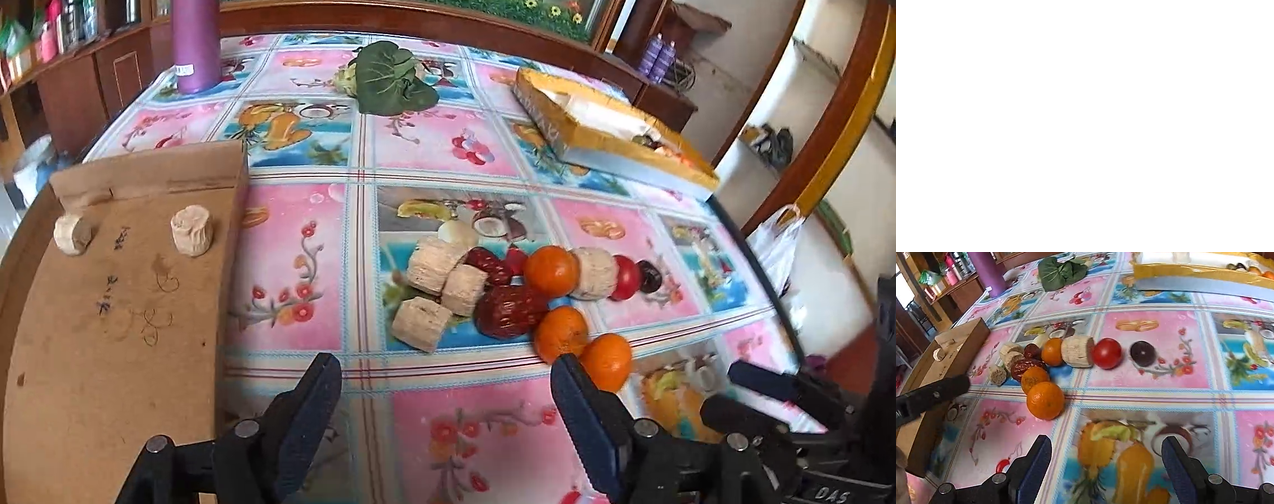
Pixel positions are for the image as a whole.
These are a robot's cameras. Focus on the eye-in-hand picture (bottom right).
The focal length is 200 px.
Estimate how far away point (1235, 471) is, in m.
0.12
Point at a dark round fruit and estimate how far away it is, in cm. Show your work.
Pixel: (1143, 353)
Endpoints: (1134, 361), (1151, 344)
Apparent size = sqrt((1151 - 1134)**2 + (361 - 344)**2) = 24 px
Real size ~ 2.5 cm
Distance from the camera = focal length * real size / apparent size = 200 * 2.5 / 24 = 20.8 cm
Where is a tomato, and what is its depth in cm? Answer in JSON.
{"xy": [1107, 353], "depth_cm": 19.5}
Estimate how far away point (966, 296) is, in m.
1.27
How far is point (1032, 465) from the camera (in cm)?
8.3
